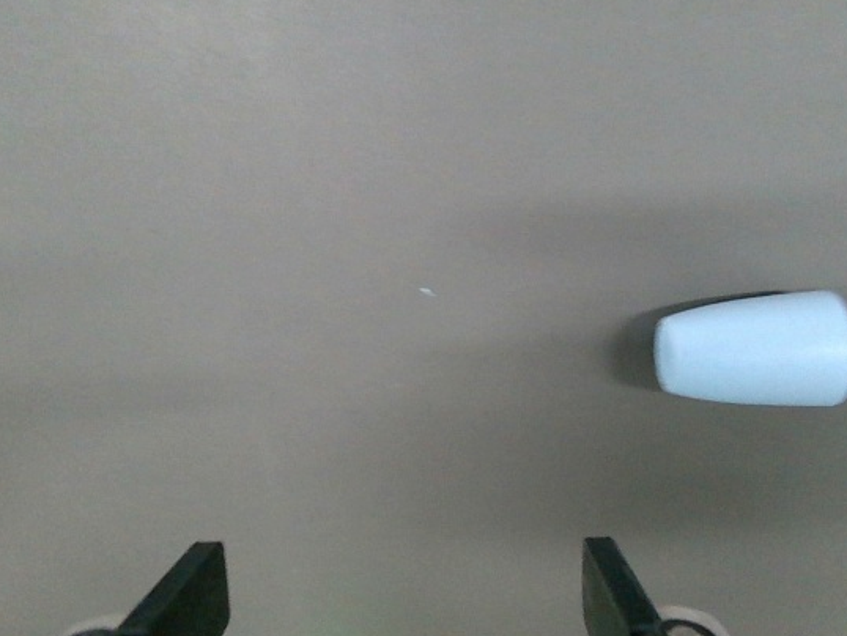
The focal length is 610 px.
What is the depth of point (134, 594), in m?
0.55
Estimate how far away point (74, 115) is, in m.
0.39
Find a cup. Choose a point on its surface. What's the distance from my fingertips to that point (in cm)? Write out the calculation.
Where the fingertips would meet: pixel (407, 579), depth ≈ 16.4 cm
Cup: pixel (775, 348), depth ≈ 37.7 cm
Ahead = object depth - fingertip depth = 37.7 - 16.4 = 21.3 cm
Right of the fingertips ≈ 21.5 cm
Down from the fingertips ≈ -6.2 cm
Distance = √(ahead² + right² + down²) = √(21.3² + 21.5² + (-6.2)²) = 30.9 cm
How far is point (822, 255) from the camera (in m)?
0.42
